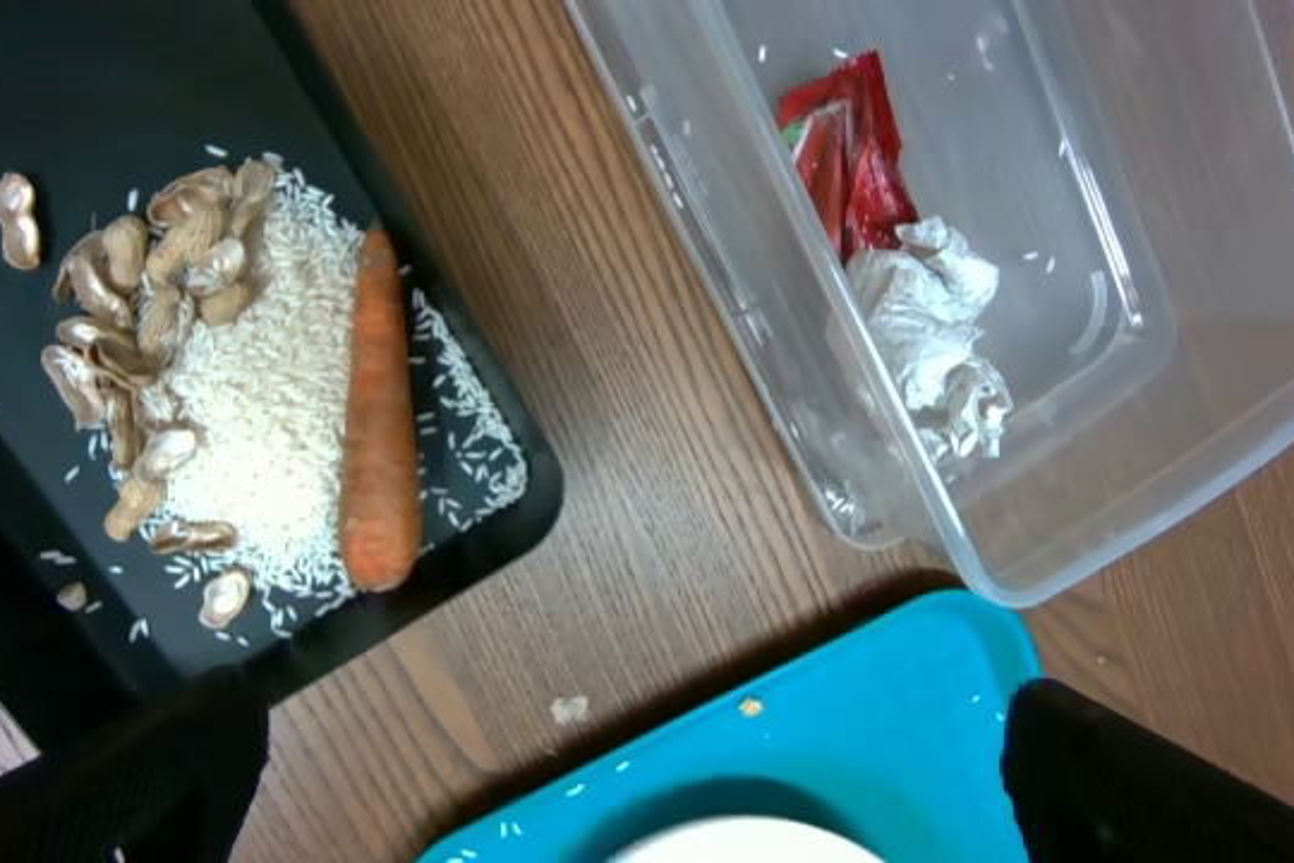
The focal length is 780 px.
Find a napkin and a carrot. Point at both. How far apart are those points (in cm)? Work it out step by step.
Napkin: pixel (935, 339), depth ≈ 25.8 cm
Carrot: pixel (375, 408), depth ≈ 26.8 cm
Difference across the image ≈ 19.1 cm
Depth difference = 26.8 - 25.8 = 1.0 cm
Straight-line distance = √(difference across the image² + depth difference²) = √(19.1² + 1.0²) = 19.1 cm
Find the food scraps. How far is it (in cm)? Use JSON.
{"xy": [207, 387], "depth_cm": 26.7}
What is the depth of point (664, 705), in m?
0.331
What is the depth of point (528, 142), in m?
0.291
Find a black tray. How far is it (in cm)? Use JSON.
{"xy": [13, 602], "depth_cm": 25.6}
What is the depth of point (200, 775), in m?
0.081
